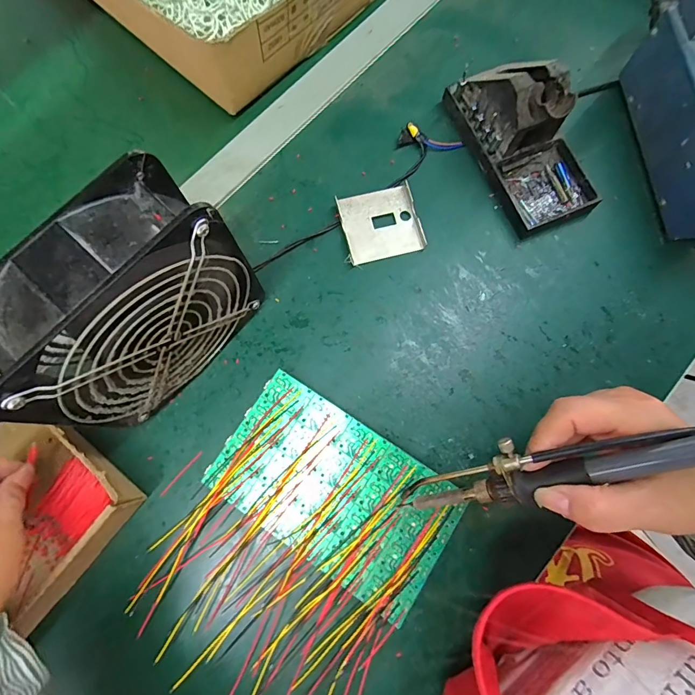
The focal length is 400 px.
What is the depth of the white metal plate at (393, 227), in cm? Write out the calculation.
Opposite edges: (344, 236), (419, 218)
Real size ≈ 7.0 cm
Apparent size = sqrt((419 - 344)^2 + (236 - 218)^2) = 77 px
Distance from the camera = focal length * real size / apparent size = 400 * 7.0 / 77 = 36.4 cm
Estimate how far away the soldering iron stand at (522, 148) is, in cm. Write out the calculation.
Opposite edges: (497, 66), (557, 225)
Real size ≈ 14.7 cm
Apparent size = sqrt((557 - 497)^2 + (225 - 66)^2) = 170 px
Distance from the camera = focal length * real size / apparent size = 400 * 14.7 / 170 = 34.6 cm
